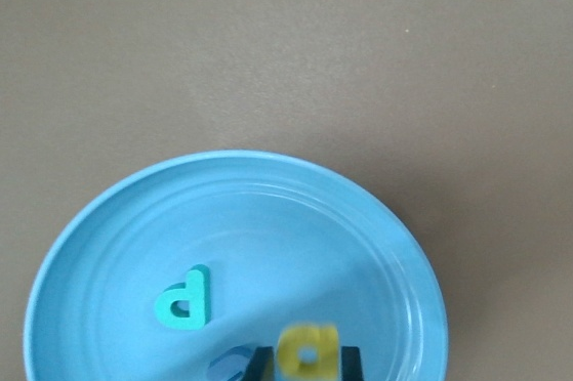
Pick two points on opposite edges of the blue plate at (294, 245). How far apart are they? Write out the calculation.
Physical size ≈ 18.0 cm
Opposite edges: (28, 310), (431, 268)
Apparent size = √((431 − 28)² + (310 − 268)²) = 405 px
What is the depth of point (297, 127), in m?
0.196
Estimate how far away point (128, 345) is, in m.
0.200
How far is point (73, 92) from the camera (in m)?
0.185
